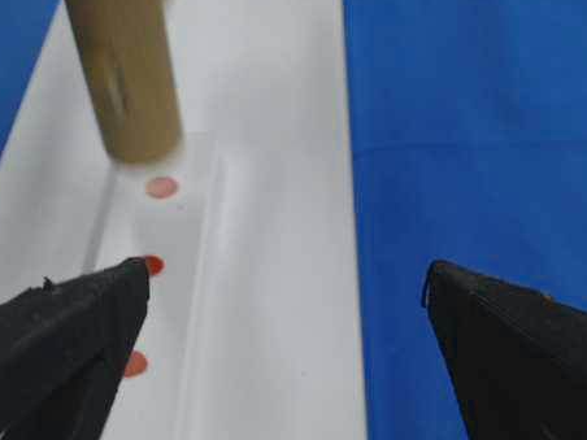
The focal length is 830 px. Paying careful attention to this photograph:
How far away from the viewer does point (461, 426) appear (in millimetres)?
391

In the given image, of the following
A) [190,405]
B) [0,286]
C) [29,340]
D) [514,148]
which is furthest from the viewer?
[514,148]

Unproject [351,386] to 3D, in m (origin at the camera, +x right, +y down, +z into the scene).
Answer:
(0.029, 0.082, 0.407)

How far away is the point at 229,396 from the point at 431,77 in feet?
0.943

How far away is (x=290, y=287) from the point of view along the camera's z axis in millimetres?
454

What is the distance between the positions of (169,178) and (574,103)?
0.273 meters

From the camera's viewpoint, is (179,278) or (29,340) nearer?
(29,340)

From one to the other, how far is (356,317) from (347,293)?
0.017 m

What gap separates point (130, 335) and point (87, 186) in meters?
0.375

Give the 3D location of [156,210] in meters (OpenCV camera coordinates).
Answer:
(-0.079, -0.005, 0.477)

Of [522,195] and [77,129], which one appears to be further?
[77,129]

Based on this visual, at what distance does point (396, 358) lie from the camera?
1.375 feet

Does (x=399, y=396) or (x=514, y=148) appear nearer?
(x=399, y=396)

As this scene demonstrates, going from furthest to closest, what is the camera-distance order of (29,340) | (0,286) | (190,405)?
(0,286) > (190,405) > (29,340)

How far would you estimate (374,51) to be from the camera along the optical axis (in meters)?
0.607

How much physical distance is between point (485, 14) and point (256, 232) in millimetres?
277

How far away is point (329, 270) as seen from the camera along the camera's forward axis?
0.461 meters

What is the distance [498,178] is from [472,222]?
0.042 m

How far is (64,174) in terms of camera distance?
0.526m

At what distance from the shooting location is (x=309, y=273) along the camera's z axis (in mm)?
460

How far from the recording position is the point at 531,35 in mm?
612

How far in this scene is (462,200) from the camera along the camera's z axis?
49.7 centimetres

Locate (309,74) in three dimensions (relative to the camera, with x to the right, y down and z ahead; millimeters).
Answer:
(11, -103, 589)
